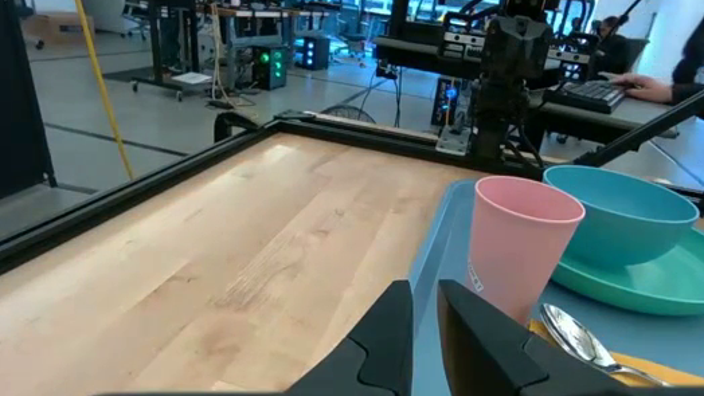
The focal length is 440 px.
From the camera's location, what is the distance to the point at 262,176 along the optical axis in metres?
0.615

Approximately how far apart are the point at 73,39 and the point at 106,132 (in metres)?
2.703

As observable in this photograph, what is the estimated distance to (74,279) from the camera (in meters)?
0.368

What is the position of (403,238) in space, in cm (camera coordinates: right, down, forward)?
(6.0, 4.6, 49.4)

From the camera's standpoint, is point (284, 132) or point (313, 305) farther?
point (284, 132)

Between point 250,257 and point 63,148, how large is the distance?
10.269 feet

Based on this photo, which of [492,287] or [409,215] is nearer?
[492,287]

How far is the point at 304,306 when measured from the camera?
1.196ft

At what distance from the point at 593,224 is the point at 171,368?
0.374m

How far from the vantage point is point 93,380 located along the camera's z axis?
0.910 ft

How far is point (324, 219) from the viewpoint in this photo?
1.695 feet

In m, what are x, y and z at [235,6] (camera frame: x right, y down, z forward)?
(-1.057, -1.758, 4.130)

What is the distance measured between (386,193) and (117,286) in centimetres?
35.0

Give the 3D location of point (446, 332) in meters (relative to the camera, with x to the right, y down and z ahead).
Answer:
(0.021, 0.029, 0.092)

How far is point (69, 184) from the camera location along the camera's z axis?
2.499m

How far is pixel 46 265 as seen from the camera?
38.1 cm

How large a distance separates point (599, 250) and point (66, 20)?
617.6 cm

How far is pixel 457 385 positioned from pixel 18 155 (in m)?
2.845

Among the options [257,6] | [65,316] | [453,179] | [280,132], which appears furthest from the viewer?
[257,6]

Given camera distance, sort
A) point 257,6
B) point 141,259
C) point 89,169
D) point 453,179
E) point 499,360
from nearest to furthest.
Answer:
point 499,360
point 141,259
point 453,179
point 89,169
point 257,6

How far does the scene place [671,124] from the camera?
602mm

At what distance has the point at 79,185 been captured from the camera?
2495mm

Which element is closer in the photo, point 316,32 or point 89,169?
point 89,169
